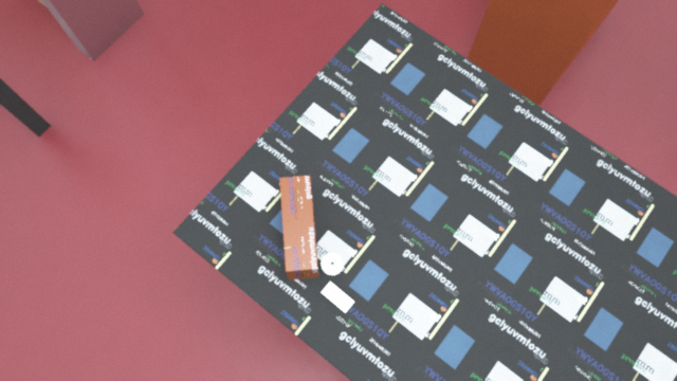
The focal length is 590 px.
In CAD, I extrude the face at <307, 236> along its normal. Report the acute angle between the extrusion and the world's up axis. 0°.
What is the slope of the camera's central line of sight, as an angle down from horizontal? 71°.
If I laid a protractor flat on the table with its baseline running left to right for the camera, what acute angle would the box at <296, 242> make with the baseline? 85°.
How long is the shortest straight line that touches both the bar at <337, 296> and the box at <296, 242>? 2.5 cm.
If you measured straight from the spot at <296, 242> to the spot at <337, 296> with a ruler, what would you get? 14.2 cm.
